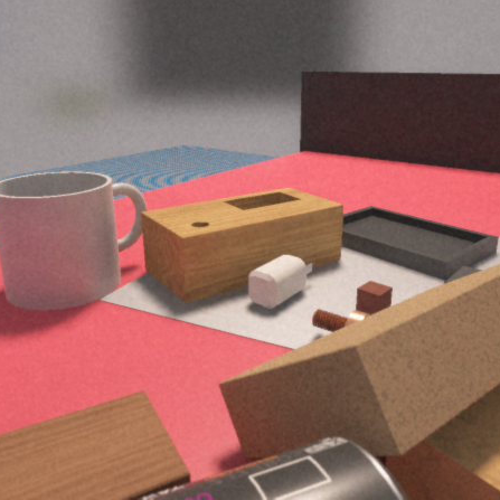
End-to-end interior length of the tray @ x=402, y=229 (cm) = 12.9
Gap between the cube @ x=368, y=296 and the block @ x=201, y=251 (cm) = 7.4
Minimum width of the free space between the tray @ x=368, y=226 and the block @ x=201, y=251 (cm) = 2.0
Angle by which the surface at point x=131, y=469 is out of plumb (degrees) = 90
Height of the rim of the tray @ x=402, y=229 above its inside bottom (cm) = 0.9
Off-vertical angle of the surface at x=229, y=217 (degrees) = 90
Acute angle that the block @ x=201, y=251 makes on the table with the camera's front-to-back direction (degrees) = 57
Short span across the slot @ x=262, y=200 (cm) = 3.4
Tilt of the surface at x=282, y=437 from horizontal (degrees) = 90
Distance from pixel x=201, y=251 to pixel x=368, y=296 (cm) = 12.1
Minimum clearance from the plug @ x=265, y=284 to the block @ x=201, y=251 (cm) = 1.0
